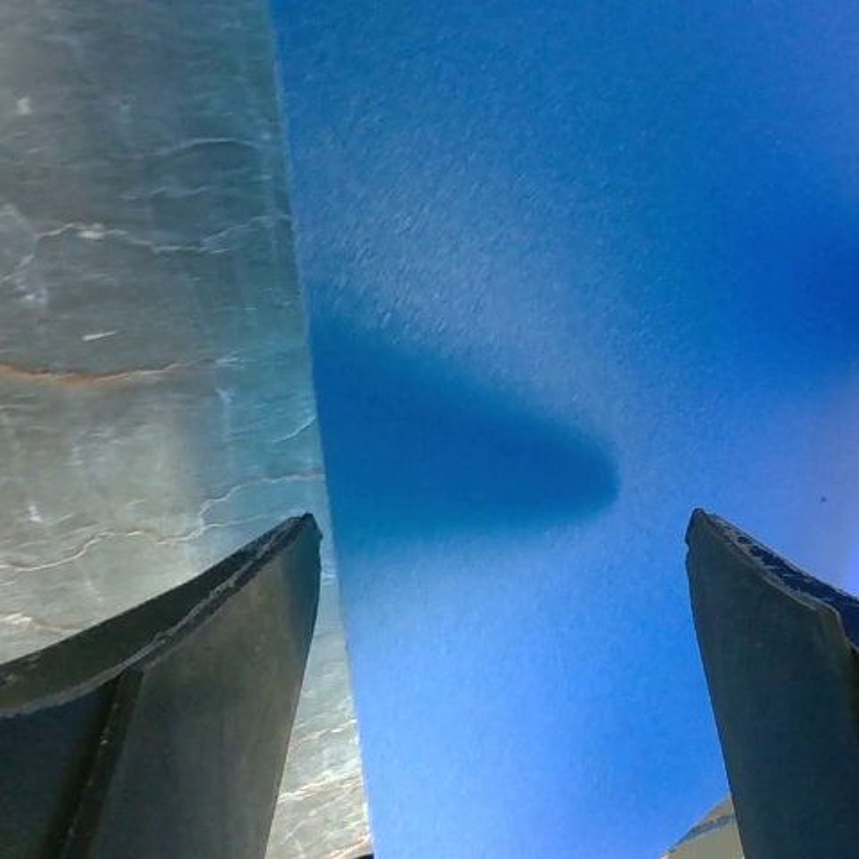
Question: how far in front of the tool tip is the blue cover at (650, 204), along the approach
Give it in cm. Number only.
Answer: 8

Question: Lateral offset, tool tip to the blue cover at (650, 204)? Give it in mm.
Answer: 35 to the right

